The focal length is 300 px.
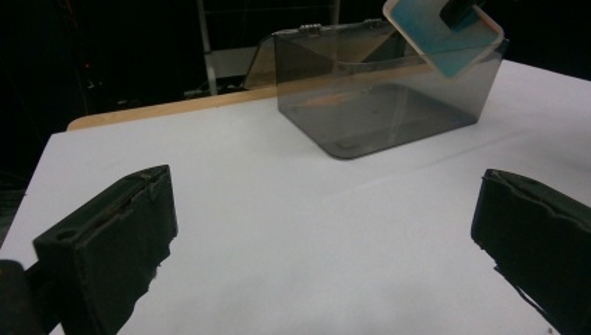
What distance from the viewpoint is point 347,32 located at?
0.425 metres

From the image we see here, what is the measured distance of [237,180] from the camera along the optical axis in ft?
0.941

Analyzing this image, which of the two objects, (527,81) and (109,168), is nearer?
(109,168)

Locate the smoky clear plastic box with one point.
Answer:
(377, 105)

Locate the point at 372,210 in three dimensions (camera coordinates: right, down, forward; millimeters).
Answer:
(64, 35, 253)

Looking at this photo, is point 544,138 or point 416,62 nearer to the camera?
point 416,62

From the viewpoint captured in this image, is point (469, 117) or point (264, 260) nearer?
point (264, 260)

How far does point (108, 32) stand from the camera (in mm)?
1551

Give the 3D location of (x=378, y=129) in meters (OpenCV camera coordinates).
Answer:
(0.085, -0.040, 0.310)

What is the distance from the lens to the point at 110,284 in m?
0.065

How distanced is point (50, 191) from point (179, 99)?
1621 mm

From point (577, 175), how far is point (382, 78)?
0.215m

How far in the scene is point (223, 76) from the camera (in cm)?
174.7

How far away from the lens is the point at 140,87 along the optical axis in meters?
1.713

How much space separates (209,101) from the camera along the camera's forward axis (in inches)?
18.10

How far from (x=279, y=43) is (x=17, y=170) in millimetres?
1541

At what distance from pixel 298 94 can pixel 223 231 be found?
0.184 m

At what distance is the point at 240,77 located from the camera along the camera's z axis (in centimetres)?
178.8
